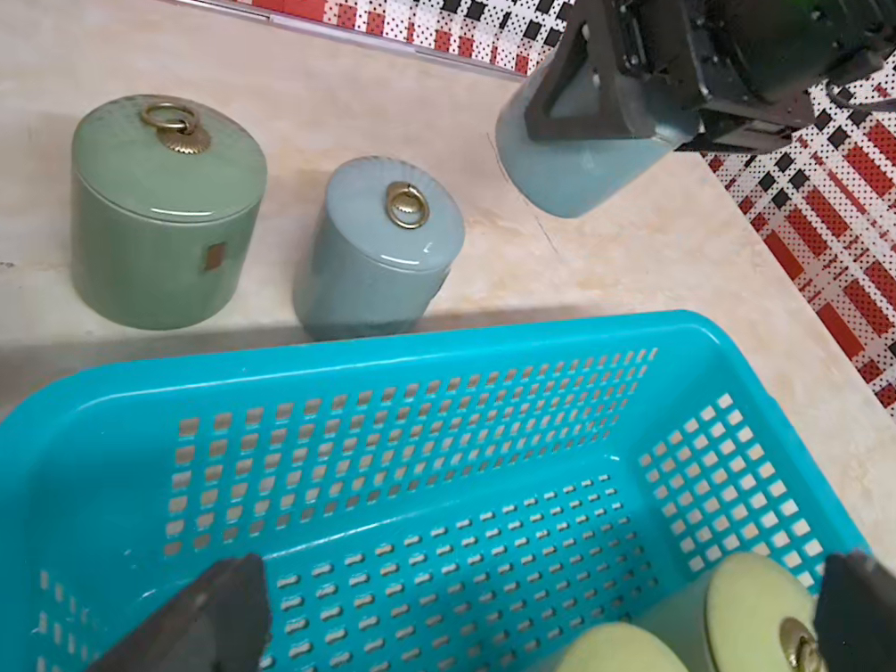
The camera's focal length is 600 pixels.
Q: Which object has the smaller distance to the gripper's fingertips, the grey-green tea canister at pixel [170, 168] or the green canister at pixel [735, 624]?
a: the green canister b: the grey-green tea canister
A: a
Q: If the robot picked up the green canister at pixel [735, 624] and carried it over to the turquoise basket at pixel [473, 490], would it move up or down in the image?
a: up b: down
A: a
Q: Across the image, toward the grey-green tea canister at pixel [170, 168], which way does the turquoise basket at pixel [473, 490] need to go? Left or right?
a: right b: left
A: b
